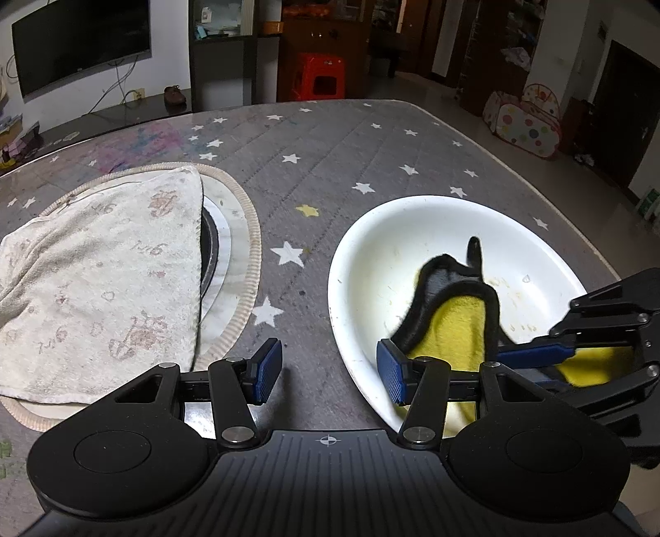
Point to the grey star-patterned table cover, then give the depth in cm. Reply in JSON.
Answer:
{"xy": [322, 165], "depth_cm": 35.7}

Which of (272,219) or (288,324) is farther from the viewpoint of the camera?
(272,219)

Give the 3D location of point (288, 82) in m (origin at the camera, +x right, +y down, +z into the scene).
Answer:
(-0.301, -1.402, 1.963)

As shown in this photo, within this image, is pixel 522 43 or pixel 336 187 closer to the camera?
pixel 336 187

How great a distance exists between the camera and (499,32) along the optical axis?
2.488 meters

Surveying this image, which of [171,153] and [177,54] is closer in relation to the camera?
[171,153]

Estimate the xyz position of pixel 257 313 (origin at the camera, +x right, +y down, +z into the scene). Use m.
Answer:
(-0.050, 0.028, 0.209)

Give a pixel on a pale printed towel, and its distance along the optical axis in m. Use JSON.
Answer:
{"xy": [103, 269], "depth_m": 0.218}

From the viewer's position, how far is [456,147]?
0.467 meters

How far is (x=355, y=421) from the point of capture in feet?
0.539

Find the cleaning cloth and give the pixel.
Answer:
(450,326)

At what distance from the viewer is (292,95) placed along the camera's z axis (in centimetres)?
200.1

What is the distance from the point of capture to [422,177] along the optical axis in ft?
1.213

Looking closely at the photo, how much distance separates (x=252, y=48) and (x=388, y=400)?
2026 mm

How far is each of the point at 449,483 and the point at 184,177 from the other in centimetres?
36.0

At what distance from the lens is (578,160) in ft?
9.590

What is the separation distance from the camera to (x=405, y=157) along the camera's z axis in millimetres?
403

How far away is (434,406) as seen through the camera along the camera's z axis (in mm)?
74

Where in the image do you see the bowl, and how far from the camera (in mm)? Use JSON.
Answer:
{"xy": [413, 231], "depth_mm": 248}

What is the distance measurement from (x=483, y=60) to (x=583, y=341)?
410.3cm

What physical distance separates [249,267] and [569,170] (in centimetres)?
383.5

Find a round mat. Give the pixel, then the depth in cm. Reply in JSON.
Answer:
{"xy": [248, 248], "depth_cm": 25.3}
